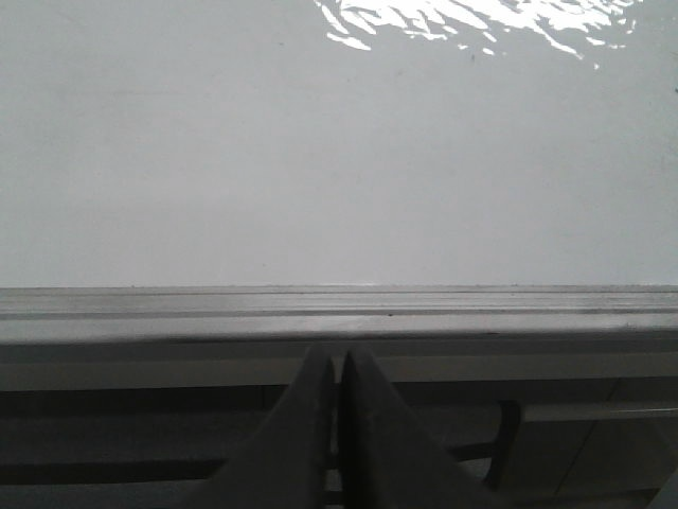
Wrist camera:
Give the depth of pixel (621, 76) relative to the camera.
22.2 cm
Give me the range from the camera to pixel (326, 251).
20.2 cm
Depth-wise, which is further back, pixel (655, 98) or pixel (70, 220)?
pixel (655, 98)
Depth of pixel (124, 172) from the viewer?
19.5 cm
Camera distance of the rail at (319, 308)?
19.7 cm
